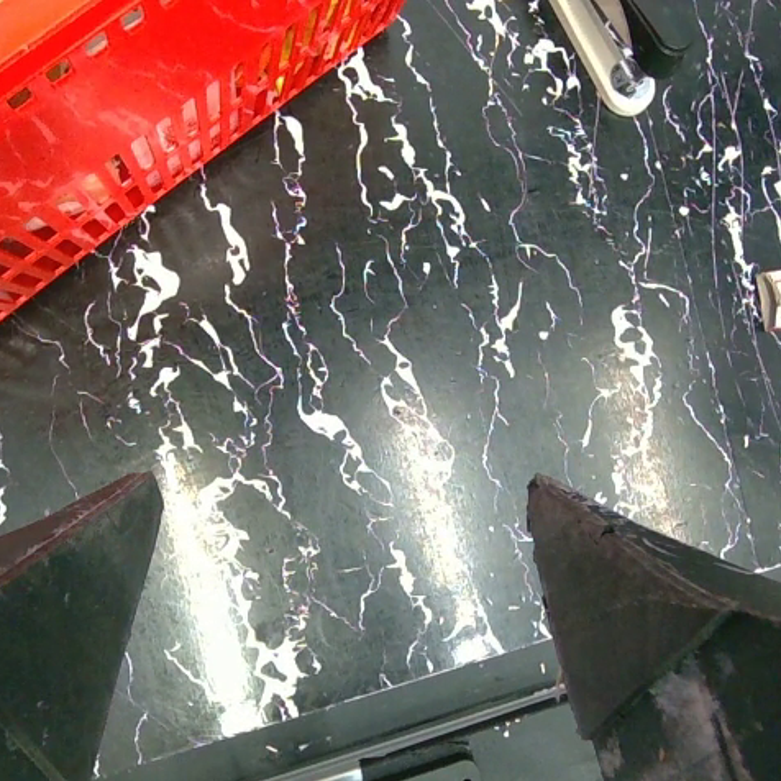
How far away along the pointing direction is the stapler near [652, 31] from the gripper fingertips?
Approximately 33.5 cm.
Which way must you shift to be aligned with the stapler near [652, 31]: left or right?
My answer: right.
